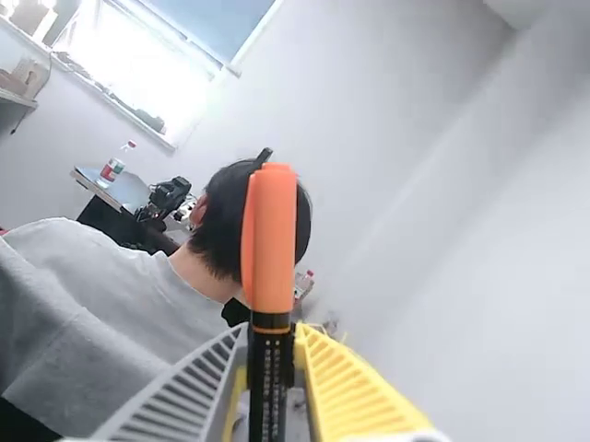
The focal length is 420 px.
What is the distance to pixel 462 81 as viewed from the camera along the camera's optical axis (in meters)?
1.97

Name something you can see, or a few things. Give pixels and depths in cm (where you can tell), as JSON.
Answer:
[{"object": "marker", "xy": [269, 235], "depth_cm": 11.6}, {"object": "window", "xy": [158, 55]}]

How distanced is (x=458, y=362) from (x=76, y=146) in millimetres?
1774

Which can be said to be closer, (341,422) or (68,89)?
(341,422)

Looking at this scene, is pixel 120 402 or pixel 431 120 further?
pixel 431 120

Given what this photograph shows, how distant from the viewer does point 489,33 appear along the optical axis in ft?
6.41

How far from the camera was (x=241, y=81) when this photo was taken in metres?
1.96

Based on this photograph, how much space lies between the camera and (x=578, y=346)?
89.8cm

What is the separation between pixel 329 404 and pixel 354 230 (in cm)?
195.5

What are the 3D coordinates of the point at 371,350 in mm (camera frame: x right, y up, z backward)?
(349, -531, -1675)

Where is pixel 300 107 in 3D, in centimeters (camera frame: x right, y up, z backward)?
(7.3, 52.3, -198.5)

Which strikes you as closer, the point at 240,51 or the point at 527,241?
the point at 527,241

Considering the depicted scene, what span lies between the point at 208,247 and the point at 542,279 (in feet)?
3.14

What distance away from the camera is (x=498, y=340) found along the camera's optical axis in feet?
3.68

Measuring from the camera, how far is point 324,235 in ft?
6.64

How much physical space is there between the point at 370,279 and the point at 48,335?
1510mm

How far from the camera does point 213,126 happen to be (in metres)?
1.99

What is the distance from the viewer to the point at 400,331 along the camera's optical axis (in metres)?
1.59
